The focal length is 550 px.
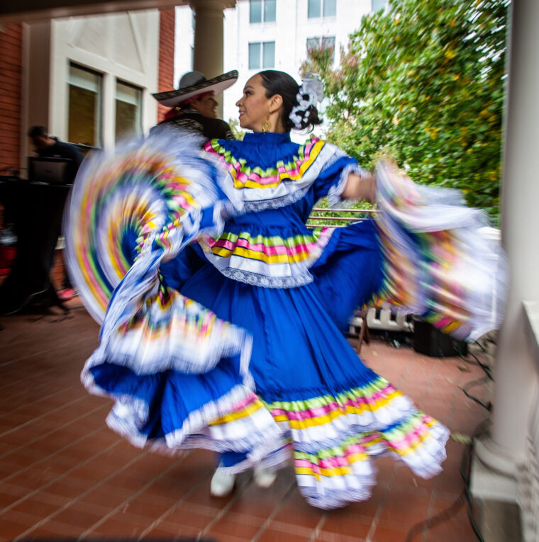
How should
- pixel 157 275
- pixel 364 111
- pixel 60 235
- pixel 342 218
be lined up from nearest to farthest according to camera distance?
pixel 157 275
pixel 342 218
pixel 60 235
pixel 364 111

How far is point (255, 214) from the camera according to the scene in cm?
201

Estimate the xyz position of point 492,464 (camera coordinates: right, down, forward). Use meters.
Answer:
(0.83, 0.72, 2.03)

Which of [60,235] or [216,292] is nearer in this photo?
[216,292]

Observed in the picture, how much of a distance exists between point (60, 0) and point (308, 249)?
498cm

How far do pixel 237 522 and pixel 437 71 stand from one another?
4.42m

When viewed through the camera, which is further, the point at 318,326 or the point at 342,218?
the point at 342,218

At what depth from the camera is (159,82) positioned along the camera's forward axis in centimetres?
827

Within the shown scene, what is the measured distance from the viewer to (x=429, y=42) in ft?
16.3

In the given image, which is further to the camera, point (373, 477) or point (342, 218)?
point (342, 218)

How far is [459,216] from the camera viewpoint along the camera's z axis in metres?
1.78

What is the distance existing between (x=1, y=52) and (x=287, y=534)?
598 cm

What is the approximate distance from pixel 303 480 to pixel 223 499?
0.39 m

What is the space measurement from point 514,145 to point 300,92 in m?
0.82

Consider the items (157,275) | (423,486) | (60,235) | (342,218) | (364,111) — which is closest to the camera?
(157,275)

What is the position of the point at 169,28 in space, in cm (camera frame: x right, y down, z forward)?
(-154, -376, 847)

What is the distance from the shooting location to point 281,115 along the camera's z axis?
2156 millimetres

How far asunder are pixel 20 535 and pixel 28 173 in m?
3.97

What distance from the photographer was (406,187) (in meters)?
1.89

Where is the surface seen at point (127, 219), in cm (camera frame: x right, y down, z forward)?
(-46, -17, 176)

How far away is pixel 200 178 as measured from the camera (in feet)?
5.89

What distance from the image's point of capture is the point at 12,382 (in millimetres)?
3240

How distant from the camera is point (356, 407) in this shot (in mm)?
1895
